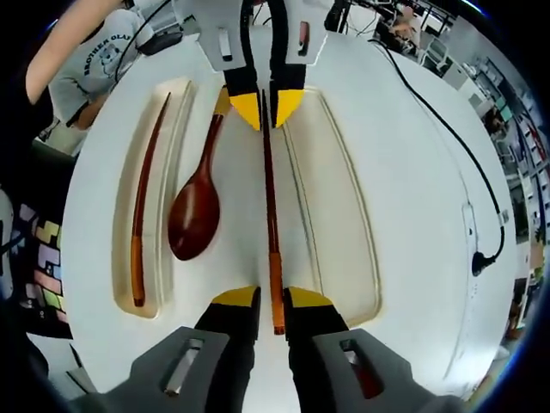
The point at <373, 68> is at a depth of 21.4 cm.
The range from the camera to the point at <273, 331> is 11.0 cm.
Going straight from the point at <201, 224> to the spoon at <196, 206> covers 1.3 cm.
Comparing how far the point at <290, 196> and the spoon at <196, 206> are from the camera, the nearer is the spoon at <196, 206>.
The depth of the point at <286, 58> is 9.1 cm.
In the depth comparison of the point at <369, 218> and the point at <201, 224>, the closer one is the point at <201, 224>.
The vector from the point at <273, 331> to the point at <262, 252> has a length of 6.2 cm.
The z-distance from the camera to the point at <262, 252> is 12.6 cm.
